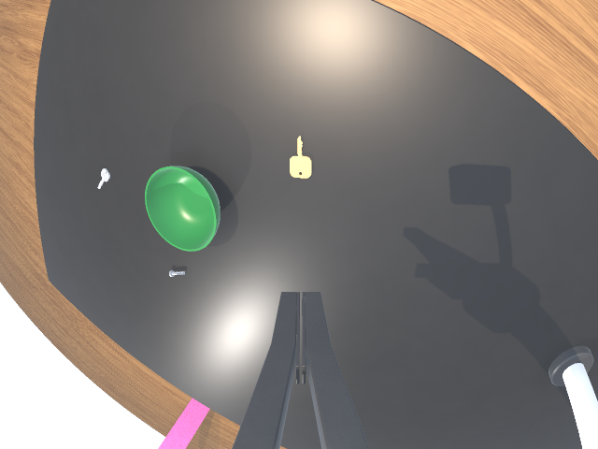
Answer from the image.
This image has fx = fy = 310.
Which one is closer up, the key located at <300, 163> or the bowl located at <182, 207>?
The key
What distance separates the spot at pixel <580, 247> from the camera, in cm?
Approx. 29.3 cm
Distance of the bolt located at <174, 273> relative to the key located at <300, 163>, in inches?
Approx. 12.4 in
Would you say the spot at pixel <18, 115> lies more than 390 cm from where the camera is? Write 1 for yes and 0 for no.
0
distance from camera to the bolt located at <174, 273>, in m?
Approx. 0.519 m
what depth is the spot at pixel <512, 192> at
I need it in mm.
Approx. 304 mm
